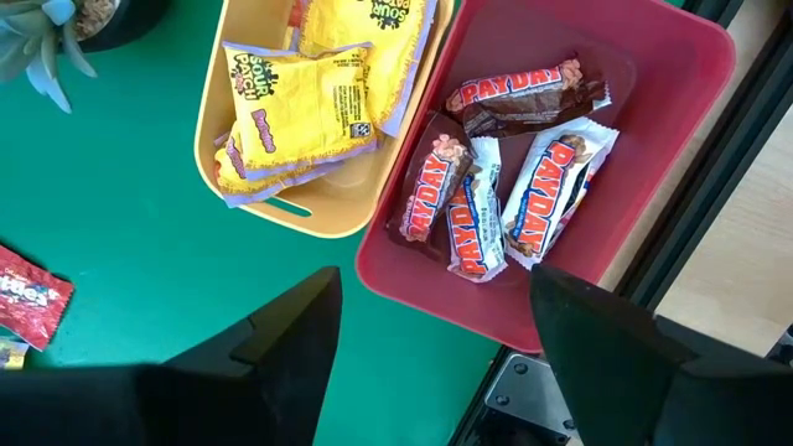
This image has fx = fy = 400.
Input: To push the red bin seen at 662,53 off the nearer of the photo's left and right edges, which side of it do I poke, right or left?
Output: Left
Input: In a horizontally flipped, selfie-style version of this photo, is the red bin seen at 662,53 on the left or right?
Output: Left
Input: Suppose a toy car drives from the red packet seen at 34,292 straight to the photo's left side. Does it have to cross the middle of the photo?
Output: No
